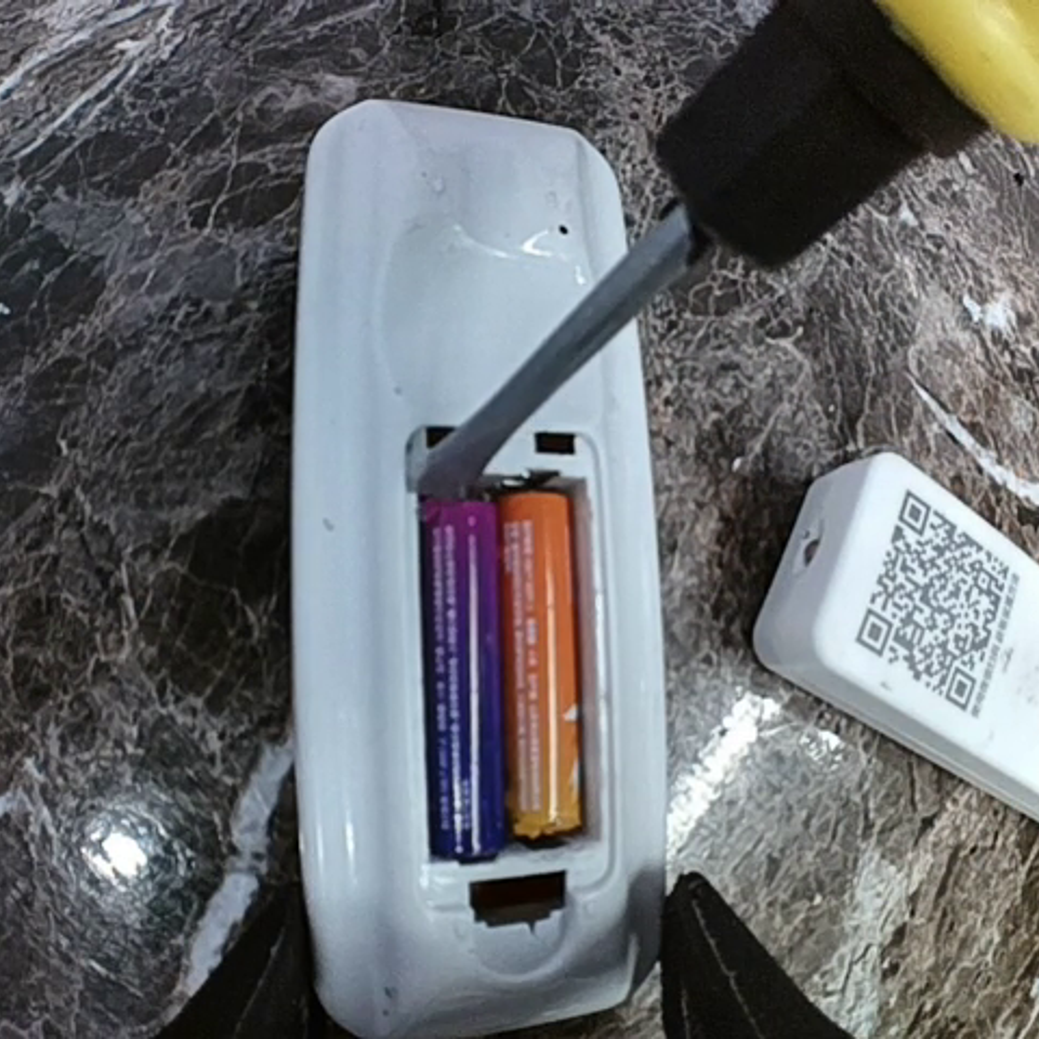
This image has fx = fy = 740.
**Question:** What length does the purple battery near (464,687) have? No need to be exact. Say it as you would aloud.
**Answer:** forty-one millimetres

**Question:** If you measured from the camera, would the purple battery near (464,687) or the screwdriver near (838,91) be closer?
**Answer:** the screwdriver

